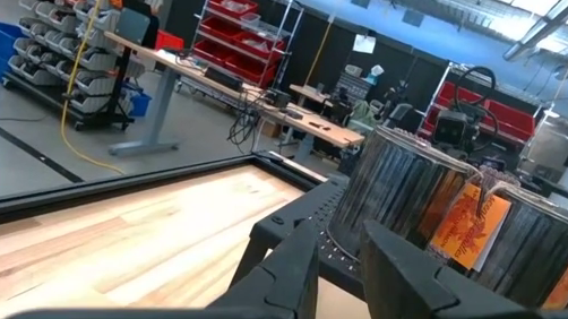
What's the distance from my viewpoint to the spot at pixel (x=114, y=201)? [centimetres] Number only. 47.8
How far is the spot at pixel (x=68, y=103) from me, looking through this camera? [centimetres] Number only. 289.3
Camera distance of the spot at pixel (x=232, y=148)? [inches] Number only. 154.1
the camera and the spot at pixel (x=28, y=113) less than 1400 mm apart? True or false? false
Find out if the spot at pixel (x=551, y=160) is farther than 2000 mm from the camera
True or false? true
